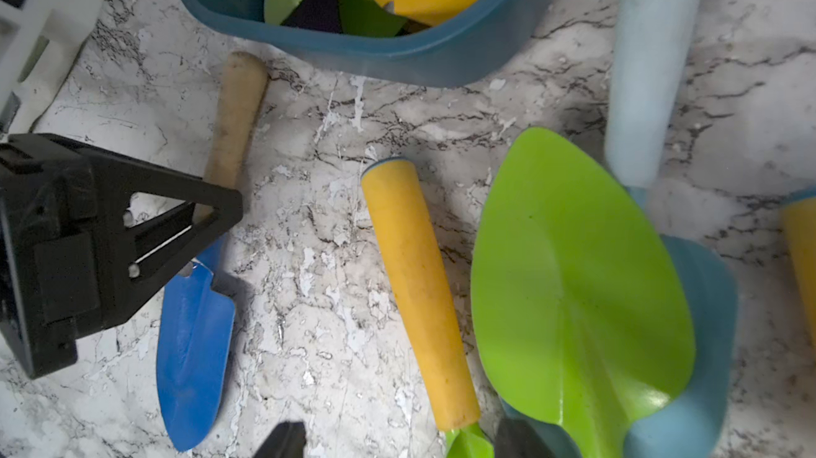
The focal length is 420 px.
**Question:** If a tool sits on the right side of the pale blue shovel seen at 662,4 in the camera's view and pushes it sideways, will the pale blue shovel seen at 662,4 move away from the gripper?
a: yes b: no
**Answer:** b

**Question:** To nudge the pale blue shovel seen at 662,4 with the gripper, which way should the gripper head, right or left, from the camera's view?
a: right b: left
**Answer:** a

